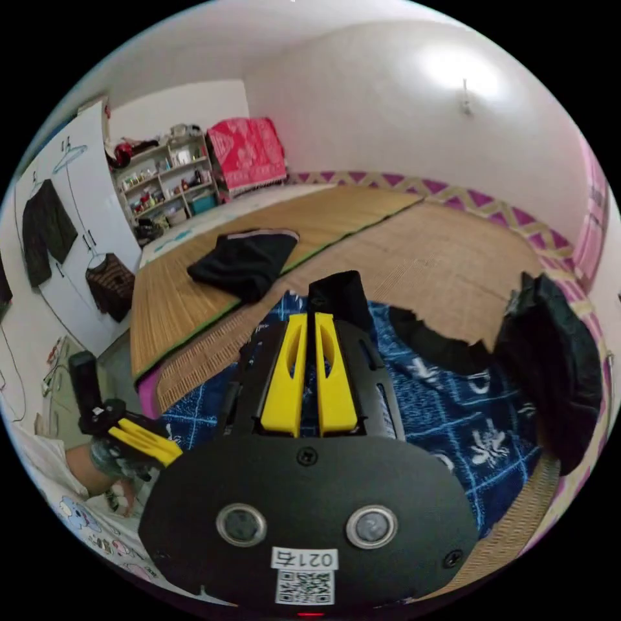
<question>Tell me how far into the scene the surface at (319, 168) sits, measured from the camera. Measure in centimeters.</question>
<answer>188.2 cm</answer>
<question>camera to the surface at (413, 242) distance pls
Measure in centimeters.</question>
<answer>64.8 cm</answer>
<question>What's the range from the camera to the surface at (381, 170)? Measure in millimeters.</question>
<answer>1417 mm</answer>
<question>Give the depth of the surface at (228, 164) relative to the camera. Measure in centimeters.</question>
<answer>174.1 cm</answer>
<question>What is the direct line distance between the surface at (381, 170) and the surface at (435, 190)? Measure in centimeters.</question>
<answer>57.5 cm</answer>
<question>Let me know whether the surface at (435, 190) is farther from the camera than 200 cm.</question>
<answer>nope</answer>
